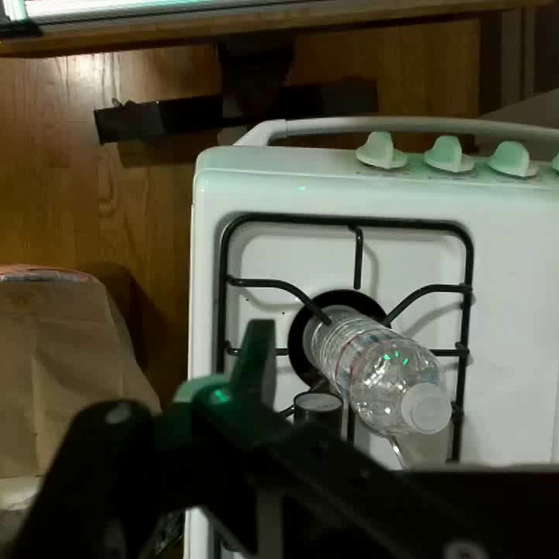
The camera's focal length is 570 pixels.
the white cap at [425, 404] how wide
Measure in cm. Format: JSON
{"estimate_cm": 2.9}
